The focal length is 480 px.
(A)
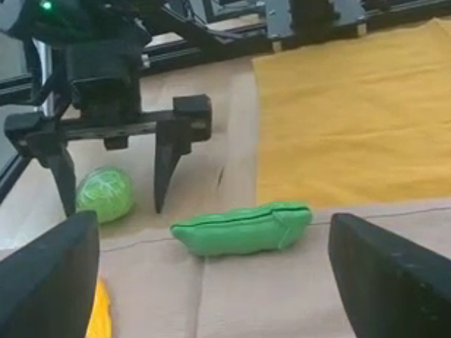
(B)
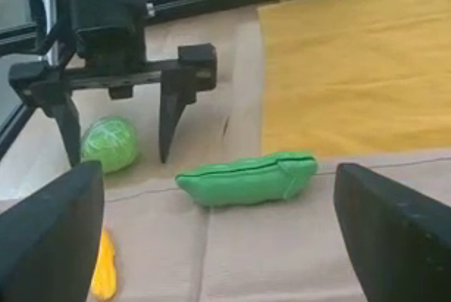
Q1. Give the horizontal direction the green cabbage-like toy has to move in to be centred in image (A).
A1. right

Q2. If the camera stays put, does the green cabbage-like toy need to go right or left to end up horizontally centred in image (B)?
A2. right

